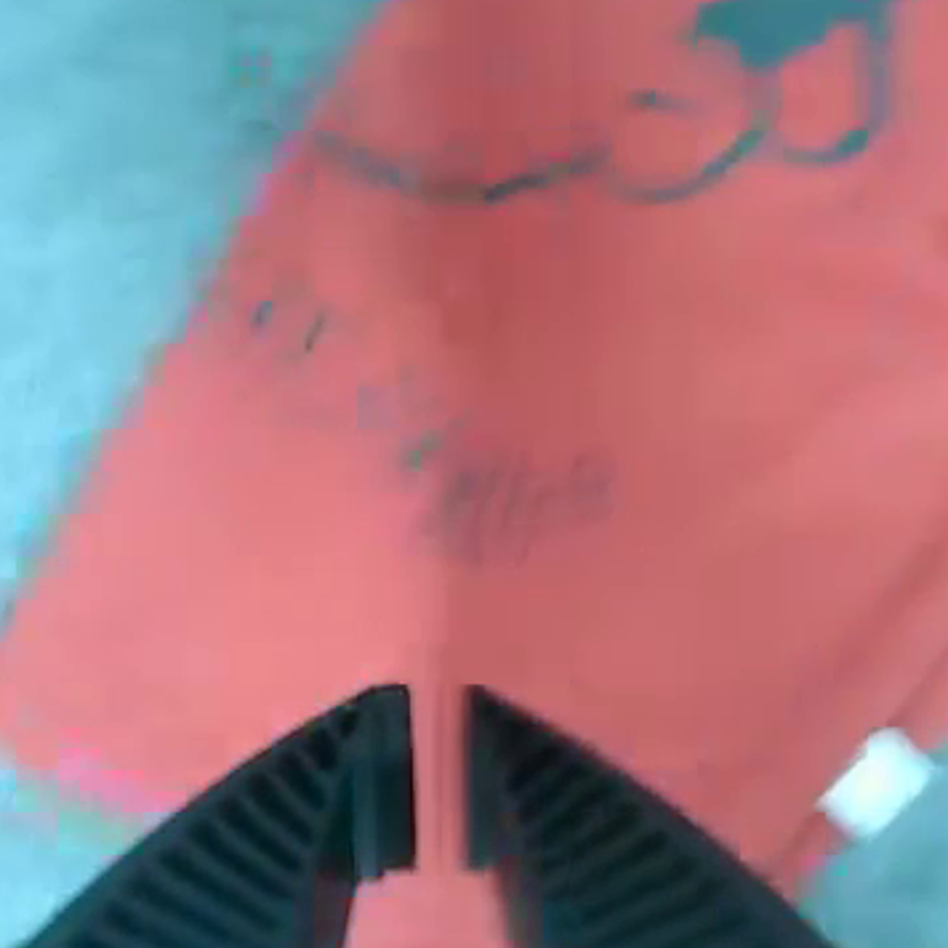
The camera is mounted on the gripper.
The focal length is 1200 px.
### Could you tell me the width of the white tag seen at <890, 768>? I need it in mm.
11 mm

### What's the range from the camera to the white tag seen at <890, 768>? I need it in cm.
19.8 cm

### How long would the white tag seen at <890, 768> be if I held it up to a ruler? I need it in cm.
1.8 cm

